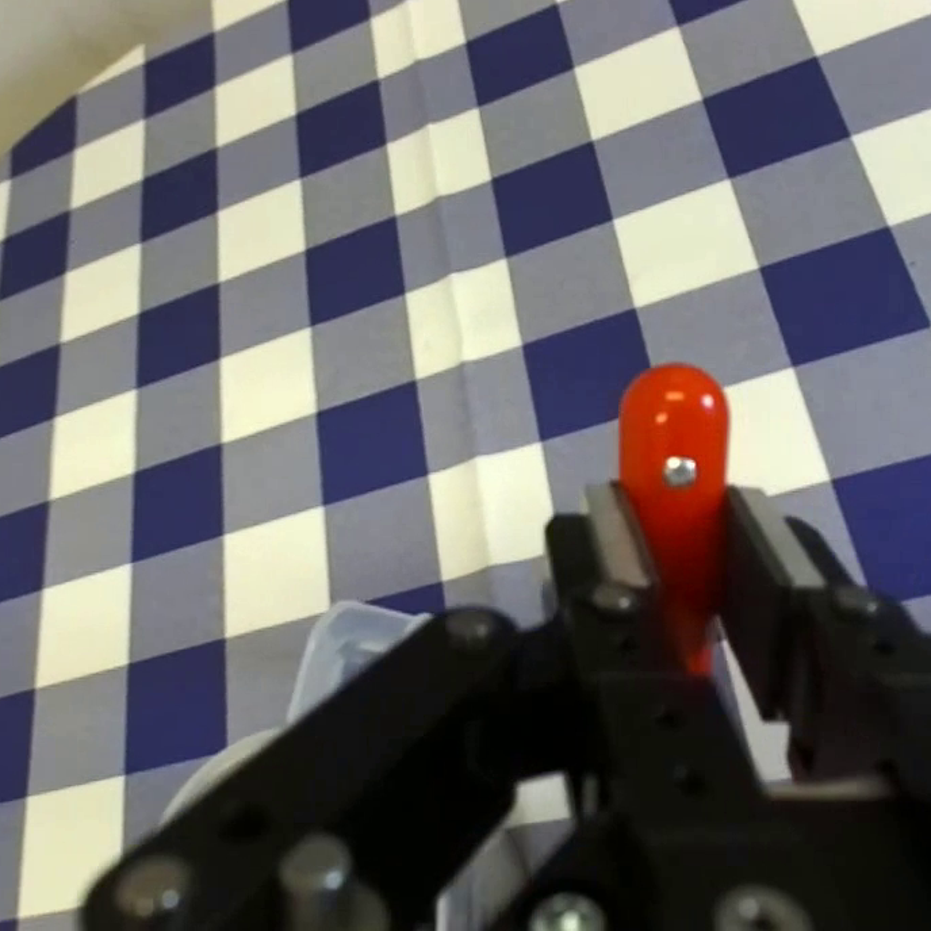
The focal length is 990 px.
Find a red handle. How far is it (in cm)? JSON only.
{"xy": [671, 405], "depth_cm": 16.1}
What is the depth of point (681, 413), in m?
0.160
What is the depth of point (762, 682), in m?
0.139
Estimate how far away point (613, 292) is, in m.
0.366
